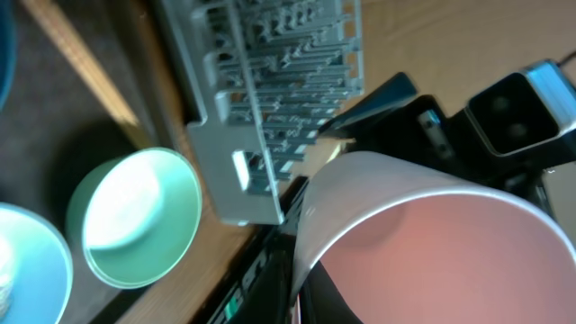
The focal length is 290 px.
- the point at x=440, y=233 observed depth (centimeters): 10.6
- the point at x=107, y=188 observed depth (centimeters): 25.6
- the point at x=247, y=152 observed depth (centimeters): 35.2
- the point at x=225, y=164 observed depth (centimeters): 35.3
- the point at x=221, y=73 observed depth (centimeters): 30.2
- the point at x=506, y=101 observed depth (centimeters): 16.5
